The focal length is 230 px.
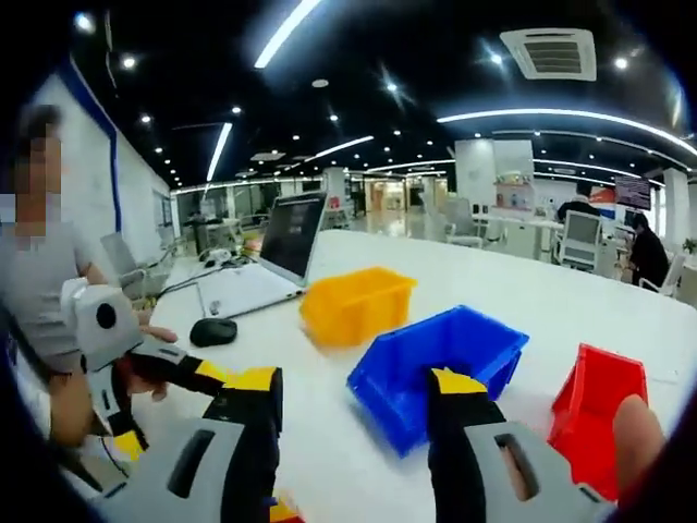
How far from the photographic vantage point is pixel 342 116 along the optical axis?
11.381 ft

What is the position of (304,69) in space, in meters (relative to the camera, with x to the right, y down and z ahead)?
(-0.588, -2.343, 1.987)

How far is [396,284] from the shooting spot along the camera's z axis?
0.406m

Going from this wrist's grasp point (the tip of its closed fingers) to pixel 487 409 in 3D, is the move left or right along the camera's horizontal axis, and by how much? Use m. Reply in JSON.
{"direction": "right", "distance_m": 0.037}

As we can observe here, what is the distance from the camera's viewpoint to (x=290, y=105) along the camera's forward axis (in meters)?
2.885

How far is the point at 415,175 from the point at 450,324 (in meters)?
5.257

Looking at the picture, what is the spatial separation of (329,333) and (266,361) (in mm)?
106

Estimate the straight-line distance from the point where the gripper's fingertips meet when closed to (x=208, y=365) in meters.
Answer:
0.141

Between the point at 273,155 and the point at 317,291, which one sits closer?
the point at 317,291

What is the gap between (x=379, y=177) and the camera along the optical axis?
4.984 meters

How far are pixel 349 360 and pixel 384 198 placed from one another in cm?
502.9

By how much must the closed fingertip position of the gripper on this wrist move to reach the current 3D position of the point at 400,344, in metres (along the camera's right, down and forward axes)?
(0.040, 0.034, 0.111)

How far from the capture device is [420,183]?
192.79 inches

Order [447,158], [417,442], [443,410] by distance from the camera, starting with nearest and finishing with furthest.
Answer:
1. [443,410]
2. [417,442]
3. [447,158]

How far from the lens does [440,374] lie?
9.3 centimetres

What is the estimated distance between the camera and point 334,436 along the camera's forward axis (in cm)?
18.4

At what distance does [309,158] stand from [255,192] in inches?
61.38

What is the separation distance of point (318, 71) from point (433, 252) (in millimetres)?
2710

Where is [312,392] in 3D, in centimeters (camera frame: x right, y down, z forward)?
(-5.0, 15.8, 24.6)

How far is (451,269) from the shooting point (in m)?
0.661

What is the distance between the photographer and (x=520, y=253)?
2.460m

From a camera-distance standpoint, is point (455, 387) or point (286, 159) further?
point (286, 159)

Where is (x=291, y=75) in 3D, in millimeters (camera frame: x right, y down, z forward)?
(-778, -2361, 2096)

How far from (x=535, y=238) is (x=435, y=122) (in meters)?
2.783

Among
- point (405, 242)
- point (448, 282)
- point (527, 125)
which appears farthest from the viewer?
point (527, 125)

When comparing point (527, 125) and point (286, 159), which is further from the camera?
point (286, 159)

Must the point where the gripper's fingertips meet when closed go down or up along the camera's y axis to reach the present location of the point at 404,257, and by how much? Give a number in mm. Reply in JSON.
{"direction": "up", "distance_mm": 77}
